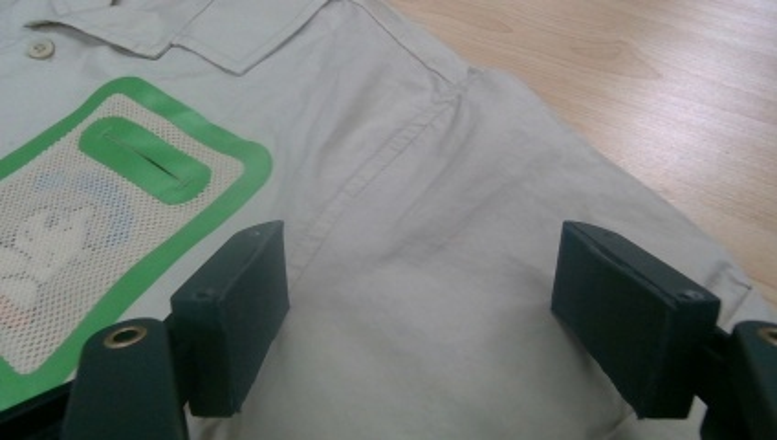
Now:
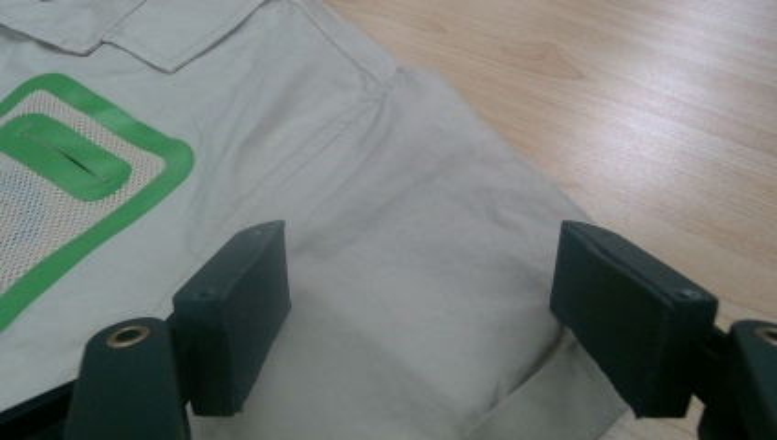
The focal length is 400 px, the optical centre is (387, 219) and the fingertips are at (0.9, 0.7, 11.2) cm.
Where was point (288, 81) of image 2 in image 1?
[359, 83]
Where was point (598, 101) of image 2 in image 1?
[680, 102]
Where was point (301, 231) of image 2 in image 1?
[390, 237]
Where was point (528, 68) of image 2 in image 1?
[601, 68]
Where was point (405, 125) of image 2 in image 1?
[487, 128]
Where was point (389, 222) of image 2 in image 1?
[480, 228]
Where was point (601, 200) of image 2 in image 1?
[695, 207]
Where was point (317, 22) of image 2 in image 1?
[382, 23]
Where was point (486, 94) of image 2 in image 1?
[562, 95]
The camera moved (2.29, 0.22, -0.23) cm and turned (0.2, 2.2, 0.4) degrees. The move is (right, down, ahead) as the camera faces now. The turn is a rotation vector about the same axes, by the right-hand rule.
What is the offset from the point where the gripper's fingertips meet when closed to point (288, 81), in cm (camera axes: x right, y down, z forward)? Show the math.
In image 1: (359, 83)
Lens distortion: small
Corrected for the turn = (359, 83) rotated by (-0.2, -2.2, -0.4) degrees = (343, 84)
Disparity in x = 343 − 288 = 55 px
Pixels from centre = 343 − 387 = -44 px
Depth = (focal length × move right − pixels from centre × move ahead) ÷ disparity = (400 × 2.29 − (-44) × (-0.23)) ÷ 55 = (916 − 10.12) ÷ 55 = 905.88 ÷ 55 = 16.5 cm
Right of the camera = (x − centre x) × depth ÷ focal length = (288 − 387) × 16.5 ÷ 400 = -4.1 cm
Down from the camera = (y − centre y) × depth ÷ focal length = (81 − 219) × 16.5 ÷ 400 = -5.7 cm
Offset = (right, down, depth) − fingertips = (-4.1, -5.7, 16.5) − (0.9, 0.7, 11.2) = (-5.0, -6.4, 5.3) cm
Would closing now pinch that exact spot? no
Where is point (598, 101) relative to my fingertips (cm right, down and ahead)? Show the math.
In image 1: (680, 102)
Lens distortion: small
Corrected for the turn = (680, 102) rotated by (-0.2, -2.2, -0.4) degrees = (656, 105)
Disparity in x = 656 − 598 = 58 px
Pixels from centre = 656 − 387 = 269 px
Depth = (focal length × move right − pixels from centre × move ahead) ÷ disparity = (400 × 2.29 − 269 × (-0.23)) ÷ 58 = (916 − (-61.87)) ÷ 58 = 977.87 ÷ 58 = 16.9 cm
Right of the camera = (x − centre x) × depth ÷ focal length = (598 − 387) × 16.9 ÷ 400 = 8.9 cm
Down from the camera = (y − centre y) × depth ÷ focal length = (101 − 219) × 16.9 ÷ 400 = -5.0 cm
Offset = (right, down, depth) − fingertips = (8.9, -5.0, 16.9) − (0.9, 0.7, 11.2) = (8.0, -5.7, 5.7) cm
Would closing now pinch that exact spot? no
